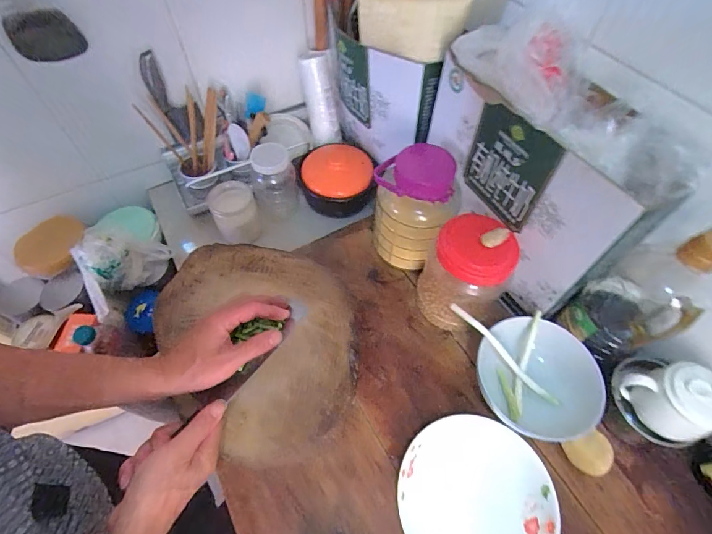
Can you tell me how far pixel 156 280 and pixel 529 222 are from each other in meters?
0.684

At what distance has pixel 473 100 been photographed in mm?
548

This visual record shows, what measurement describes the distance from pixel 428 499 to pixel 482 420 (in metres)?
0.129

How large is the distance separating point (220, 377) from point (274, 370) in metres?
0.096

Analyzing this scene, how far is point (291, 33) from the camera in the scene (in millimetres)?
879

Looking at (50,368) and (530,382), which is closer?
(50,368)

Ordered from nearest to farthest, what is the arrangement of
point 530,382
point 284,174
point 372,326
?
point 530,382
point 372,326
point 284,174

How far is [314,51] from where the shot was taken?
2.770ft

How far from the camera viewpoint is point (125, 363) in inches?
16.54

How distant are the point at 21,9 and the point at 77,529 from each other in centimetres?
70.8

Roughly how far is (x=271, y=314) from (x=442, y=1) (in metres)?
0.540

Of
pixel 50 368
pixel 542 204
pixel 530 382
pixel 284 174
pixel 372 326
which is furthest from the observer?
pixel 284 174

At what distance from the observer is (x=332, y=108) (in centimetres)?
85.2

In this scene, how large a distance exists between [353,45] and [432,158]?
0.250 m

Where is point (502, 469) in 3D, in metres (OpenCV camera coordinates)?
(0.204, 0.281, 0.530)

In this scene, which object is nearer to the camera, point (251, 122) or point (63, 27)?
point (63, 27)

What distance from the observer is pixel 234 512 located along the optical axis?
511 millimetres

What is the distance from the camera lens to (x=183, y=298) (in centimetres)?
57.7

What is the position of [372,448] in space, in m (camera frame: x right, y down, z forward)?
(0.024, 0.268, 0.564)

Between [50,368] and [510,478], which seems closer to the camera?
[50,368]

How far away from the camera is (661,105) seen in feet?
1.417

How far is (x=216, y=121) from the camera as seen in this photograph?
2.651ft

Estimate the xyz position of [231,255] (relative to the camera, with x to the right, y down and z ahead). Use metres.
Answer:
(-0.205, -0.019, 0.628)
